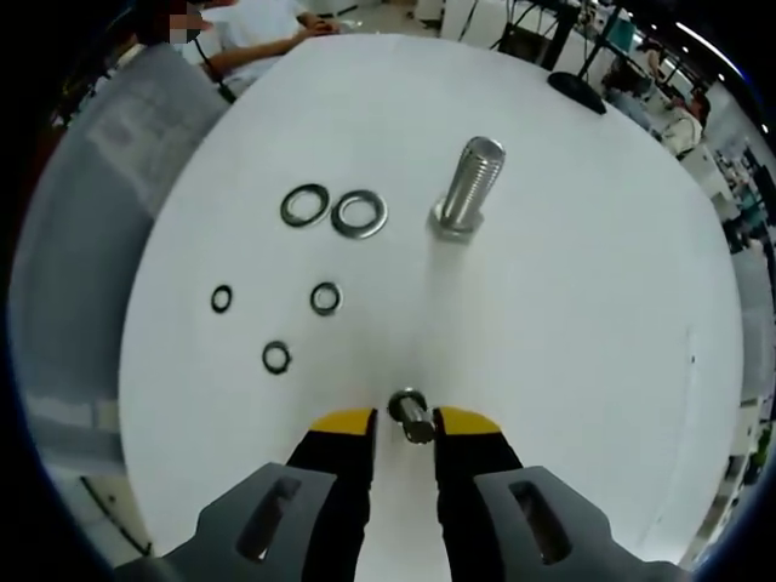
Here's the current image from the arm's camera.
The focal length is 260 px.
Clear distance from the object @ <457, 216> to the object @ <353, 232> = 1.1 inches
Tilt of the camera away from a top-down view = 16 degrees
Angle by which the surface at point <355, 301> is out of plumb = 90 degrees
